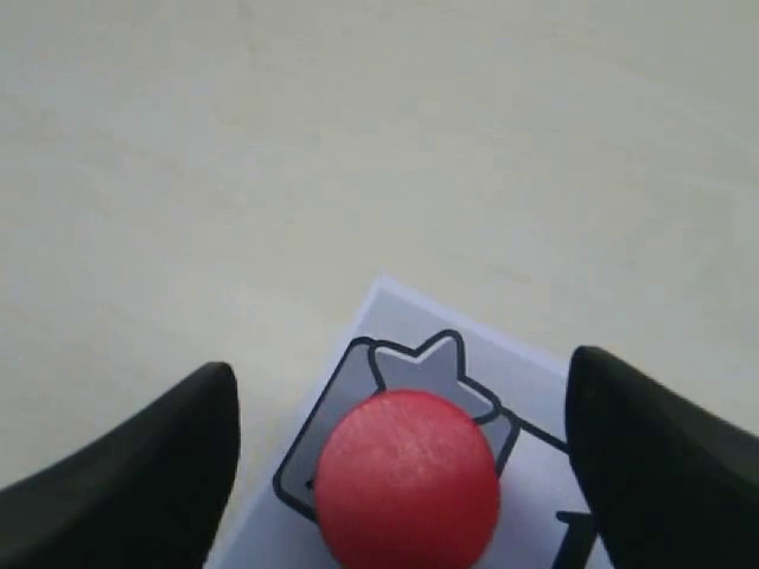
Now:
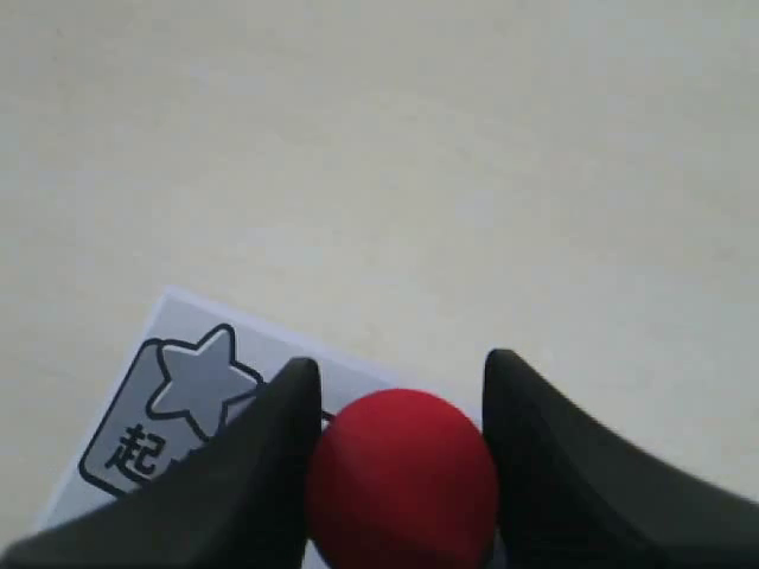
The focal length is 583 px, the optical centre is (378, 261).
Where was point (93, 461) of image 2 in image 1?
[290, 479]
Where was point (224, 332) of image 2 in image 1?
[450, 340]
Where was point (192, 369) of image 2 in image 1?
[411, 379]
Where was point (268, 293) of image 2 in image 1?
[503, 299]
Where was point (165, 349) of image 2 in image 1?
[378, 351]
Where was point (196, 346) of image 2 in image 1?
[415, 353]
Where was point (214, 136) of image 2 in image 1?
[431, 114]
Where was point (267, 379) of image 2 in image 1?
[507, 403]
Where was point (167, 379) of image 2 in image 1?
[381, 388]
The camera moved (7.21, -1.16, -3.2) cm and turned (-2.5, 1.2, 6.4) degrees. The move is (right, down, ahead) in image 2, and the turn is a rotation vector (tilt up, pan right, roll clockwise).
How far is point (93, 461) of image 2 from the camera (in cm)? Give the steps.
In image 1: (290, 479)
Lens distortion: small
Corrected for the turn = (290, 479) rotated by (2.5, -1.2, -6.4) degrees = (302, 460)
Disparity in x = 302 - 93 = 209 px
Pixels from centre = 302 - 378 = -76 px
Depth = (focal length * move right - pixels from centre * move ahead) / disparity = (583 * 7.21 - (-76) * (-3.2)) / 209 = (4203.43 - 243.2) / 209 = 3960.23 / 209 = 18.9 cm
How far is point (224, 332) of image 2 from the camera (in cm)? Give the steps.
In image 1: (450, 340)
Lens distortion: small
Corrected for the turn = (450, 340) rotated by (2.5, -1.2, -6.4) degrees = (444, 306)
Disparity in x = 444 - 224 = 220 px
Pixels from centre = 444 - 378 = 66 px
Depth = (focal length * move right - pixels from centre * move ahead) / disparity = (583 * 7.21 - 66 * (-3.2)) / 220 = (4203.43 - (-211.2)) / 220 = 4414.63 / 220 = 20.1 cm
